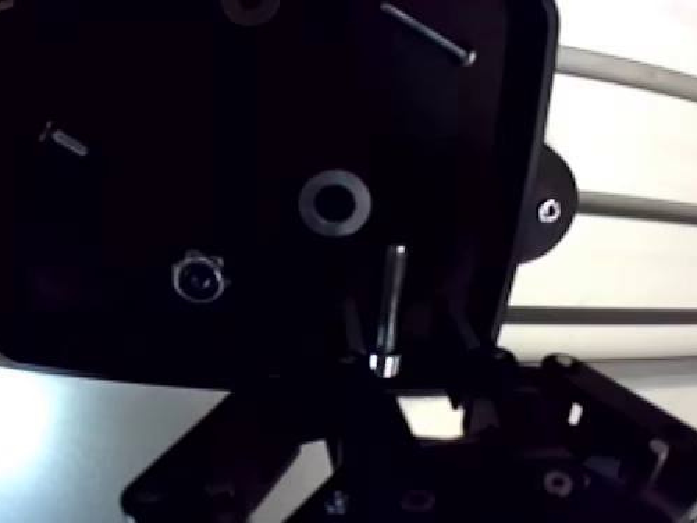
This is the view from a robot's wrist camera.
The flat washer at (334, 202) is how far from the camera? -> 170 millimetres
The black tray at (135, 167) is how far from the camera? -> 159 millimetres
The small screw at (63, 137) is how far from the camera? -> 150 millimetres
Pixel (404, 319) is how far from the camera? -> 191 millimetres
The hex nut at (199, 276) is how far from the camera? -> 176 millimetres
